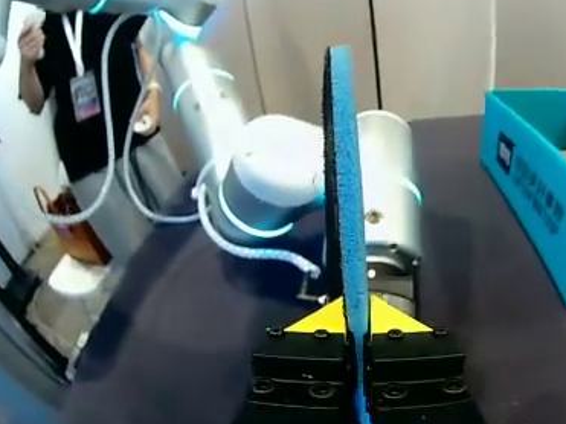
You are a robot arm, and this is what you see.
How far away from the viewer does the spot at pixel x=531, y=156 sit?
~31.8 centimetres
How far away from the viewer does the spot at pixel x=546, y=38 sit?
~107.4 centimetres
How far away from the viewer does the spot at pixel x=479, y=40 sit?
~127.4 centimetres
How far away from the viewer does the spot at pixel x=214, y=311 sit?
~40.6 centimetres
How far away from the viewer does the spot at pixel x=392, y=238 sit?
~26.5 centimetres
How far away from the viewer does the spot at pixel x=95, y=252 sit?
~109.3 centimetres
